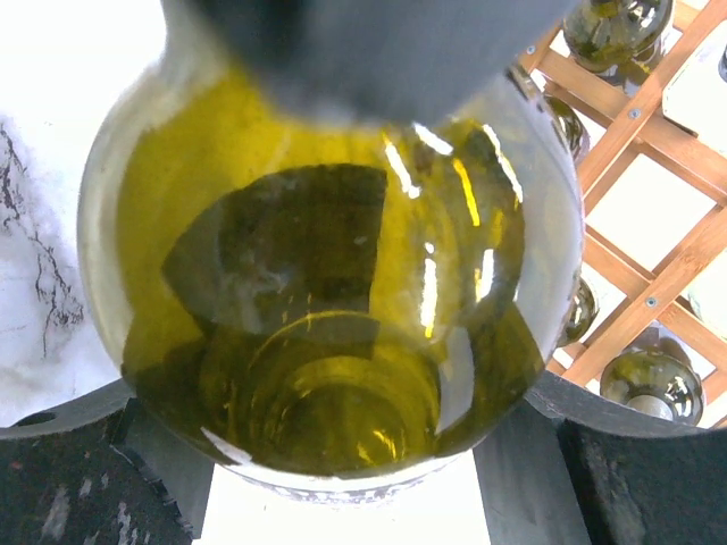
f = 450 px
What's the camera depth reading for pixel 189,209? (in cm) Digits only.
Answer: 6.2
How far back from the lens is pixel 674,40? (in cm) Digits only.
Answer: 33.7
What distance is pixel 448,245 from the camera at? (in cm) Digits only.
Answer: 6.4
